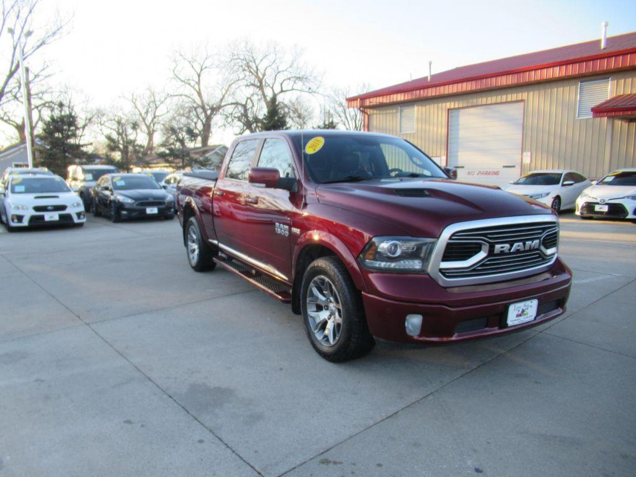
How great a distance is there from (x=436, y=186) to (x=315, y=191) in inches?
40.4

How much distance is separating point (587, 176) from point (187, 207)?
14.7 m

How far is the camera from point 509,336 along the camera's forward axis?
4.27 m

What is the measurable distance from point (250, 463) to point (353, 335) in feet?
3.97

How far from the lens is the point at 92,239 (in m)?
10.6

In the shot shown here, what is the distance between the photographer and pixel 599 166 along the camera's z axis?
52.1ft

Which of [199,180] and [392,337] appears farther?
[199,180]

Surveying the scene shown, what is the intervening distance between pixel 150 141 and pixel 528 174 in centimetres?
5890

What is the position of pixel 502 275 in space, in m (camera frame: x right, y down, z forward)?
(1.31, 0.26, 3.31)

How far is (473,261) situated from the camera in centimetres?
319

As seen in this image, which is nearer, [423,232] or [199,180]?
[423,232]

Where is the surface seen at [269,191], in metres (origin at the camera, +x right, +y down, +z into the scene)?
(-0.48, -0.46, 4.62)

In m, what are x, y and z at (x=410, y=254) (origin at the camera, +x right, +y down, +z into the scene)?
(0.62, 0.11, 3.14)

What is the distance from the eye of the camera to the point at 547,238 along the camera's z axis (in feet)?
11.9

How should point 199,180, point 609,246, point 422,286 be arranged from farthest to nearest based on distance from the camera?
point 609,246
point 199,180
point 422,286

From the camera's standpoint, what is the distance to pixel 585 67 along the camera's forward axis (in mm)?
15625

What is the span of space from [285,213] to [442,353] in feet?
5.99

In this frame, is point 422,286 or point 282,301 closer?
point 422,286

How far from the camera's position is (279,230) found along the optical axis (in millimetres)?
4363

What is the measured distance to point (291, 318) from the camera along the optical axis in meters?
4.83

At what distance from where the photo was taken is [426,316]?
3.04 metres

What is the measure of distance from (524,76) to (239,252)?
15.6 m

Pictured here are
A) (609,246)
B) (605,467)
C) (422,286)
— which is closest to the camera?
(605,467)
